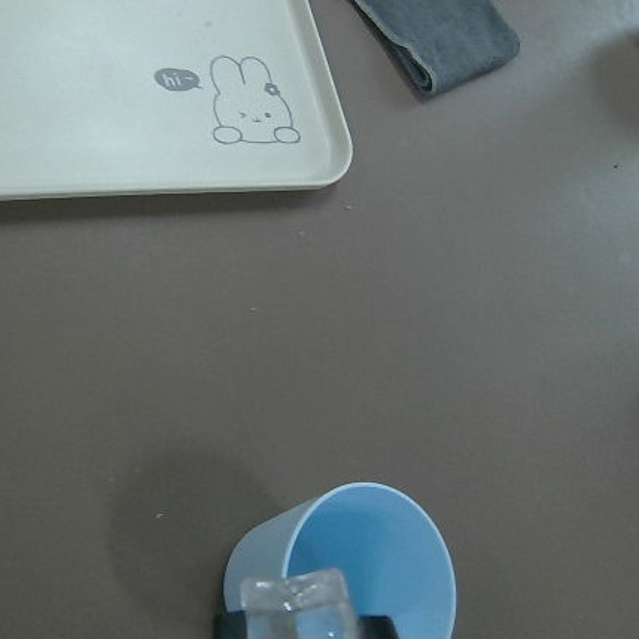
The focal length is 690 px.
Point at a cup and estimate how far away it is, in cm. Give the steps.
Pixel: (365, 531)
Edges: (243, 536), (451, 571)
Span in the image = √((451 − 243)² + (571 − 536)²) = 211 px
True span ≈ 9.2 cm
Depth = focal length × true span ÷ span in the image = 690 × 9.2 ÷ 211 = 30.1 cm
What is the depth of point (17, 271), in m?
0.333
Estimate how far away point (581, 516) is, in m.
0.421
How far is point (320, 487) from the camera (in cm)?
35.7
